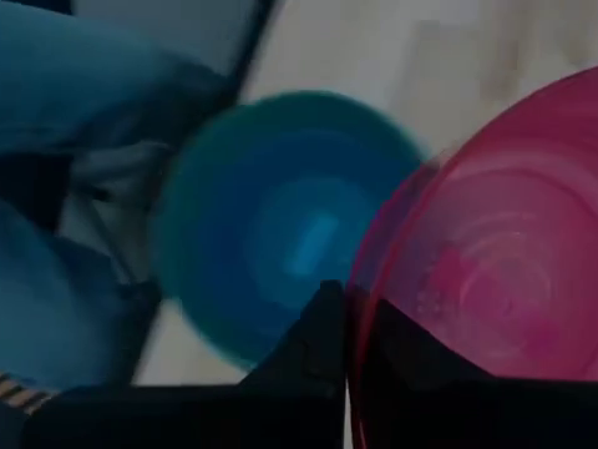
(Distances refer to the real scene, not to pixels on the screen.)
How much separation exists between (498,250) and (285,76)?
25.9cm

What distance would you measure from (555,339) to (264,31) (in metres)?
0.324

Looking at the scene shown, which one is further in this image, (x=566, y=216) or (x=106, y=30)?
(x=106, y=30)

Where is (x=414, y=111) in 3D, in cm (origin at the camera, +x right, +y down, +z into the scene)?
(8.9, -8.7, 31.1)

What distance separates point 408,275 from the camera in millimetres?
126

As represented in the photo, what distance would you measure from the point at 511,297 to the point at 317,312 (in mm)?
83

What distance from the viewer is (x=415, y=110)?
0.310m

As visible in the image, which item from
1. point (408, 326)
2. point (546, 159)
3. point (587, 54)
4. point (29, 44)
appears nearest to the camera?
point (408, 326)

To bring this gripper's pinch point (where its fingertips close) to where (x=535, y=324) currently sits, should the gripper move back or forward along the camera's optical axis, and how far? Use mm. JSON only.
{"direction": "forward", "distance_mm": 24}

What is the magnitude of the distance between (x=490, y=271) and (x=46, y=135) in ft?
1.795

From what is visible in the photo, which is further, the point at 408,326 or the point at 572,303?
the point at 572,303

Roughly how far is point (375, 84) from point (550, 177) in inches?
8.63

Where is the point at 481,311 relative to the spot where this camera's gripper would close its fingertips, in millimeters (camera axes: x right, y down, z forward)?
(48, 9, 22)

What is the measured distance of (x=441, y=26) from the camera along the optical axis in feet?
1.047

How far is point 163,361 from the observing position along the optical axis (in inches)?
12.43

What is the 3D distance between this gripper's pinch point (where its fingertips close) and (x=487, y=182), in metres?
0.059

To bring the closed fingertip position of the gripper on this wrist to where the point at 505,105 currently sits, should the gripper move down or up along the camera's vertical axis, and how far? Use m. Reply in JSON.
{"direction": "up", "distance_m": 0.107}

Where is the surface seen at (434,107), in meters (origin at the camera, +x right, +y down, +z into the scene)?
(0.103, -0.089, 0.308)

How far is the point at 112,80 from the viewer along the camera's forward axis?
0.498 metres

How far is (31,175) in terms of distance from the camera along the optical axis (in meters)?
0.558

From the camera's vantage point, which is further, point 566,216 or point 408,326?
point 566,216

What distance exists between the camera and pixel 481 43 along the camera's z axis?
31.0 cm

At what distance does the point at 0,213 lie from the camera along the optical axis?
49.2 cm

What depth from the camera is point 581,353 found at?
0.441 feet

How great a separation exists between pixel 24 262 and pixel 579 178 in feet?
1.757

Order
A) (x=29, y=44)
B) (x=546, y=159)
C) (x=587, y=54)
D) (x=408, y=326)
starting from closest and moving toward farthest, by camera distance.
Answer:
1. (x=408, y=326)
2. (x=546, y=159)
3. (x=587, y=54)
4. (x=29, y=44)

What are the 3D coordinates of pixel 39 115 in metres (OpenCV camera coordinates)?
(-0.315, -0.132, 0.491)
